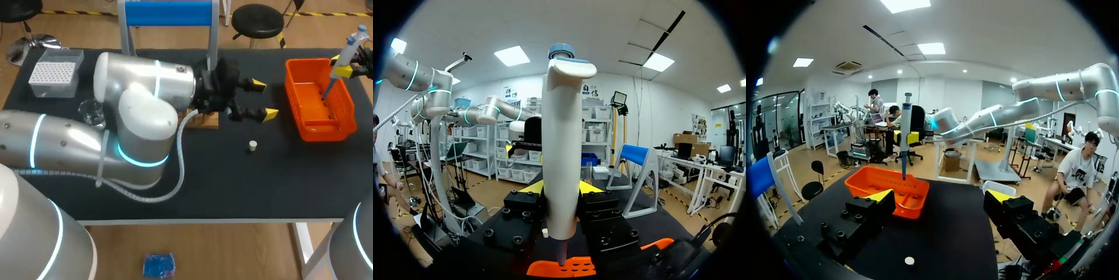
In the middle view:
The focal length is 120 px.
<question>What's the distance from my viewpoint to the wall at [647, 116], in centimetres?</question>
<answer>About 249.9 centimetres.</answer>
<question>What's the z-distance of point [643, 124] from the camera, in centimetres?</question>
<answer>About 251.7 centimetres.</answer>
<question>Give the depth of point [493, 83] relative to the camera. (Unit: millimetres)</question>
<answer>About 2990 millimetres.</answer>
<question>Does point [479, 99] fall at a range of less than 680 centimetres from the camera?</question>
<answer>Yes.</answer>
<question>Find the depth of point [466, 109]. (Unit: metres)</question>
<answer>About 0.691 metres.</answer>
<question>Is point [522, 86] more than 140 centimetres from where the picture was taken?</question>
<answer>Yes.</answer>
